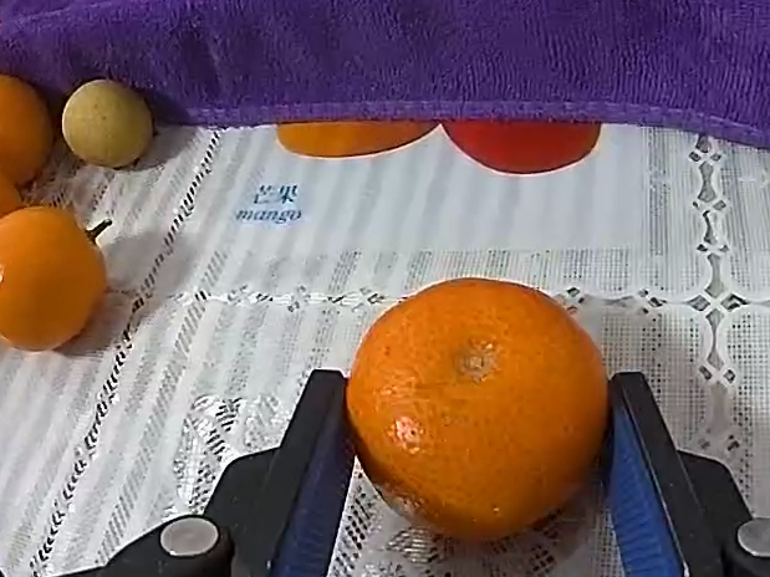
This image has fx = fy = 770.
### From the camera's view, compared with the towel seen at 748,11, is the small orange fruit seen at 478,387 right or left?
Left

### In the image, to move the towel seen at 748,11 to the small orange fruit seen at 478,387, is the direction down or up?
Down

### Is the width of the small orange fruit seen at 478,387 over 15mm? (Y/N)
Y

